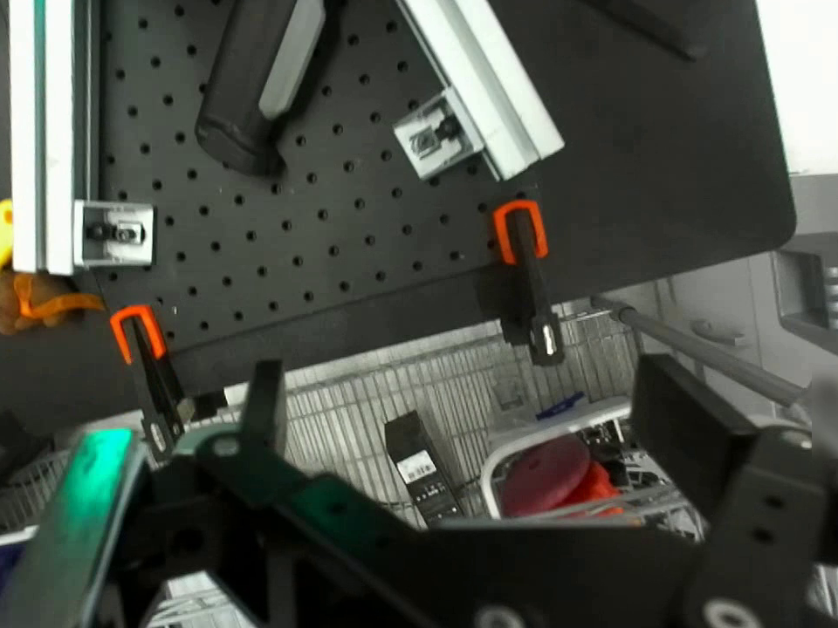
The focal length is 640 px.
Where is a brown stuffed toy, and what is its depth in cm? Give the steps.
Location: (30, 299)
Endpoints: (40, 274), (50, 326)
Apparent size = √((50 - 40)² + (326 - 274)²) = 53 px
Physical size ≈ 3.7 cm
Distance = focal length · physical size / apparent size = 640 · 3.7 / 53 = 44.7 cm
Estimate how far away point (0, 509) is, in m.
1.33
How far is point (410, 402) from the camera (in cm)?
116.3
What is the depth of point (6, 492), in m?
1.32
